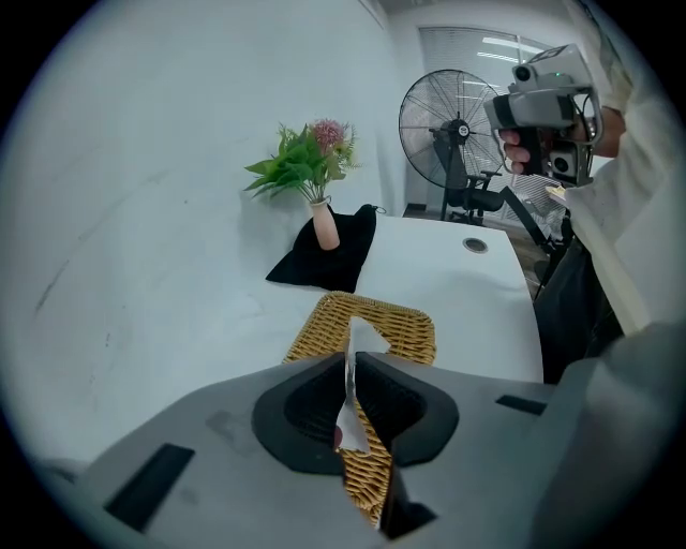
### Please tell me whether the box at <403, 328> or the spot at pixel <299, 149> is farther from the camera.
the spot at pixel <299, 149>

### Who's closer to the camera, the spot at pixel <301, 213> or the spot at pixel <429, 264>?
the spot at pixel <429, 264>

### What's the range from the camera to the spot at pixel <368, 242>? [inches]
16.3 inches

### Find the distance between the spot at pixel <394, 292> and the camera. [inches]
11.8 inches

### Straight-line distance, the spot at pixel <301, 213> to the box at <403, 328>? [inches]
17.3 inches

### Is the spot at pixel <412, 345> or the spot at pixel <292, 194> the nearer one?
the spot at pixel <412, 345>

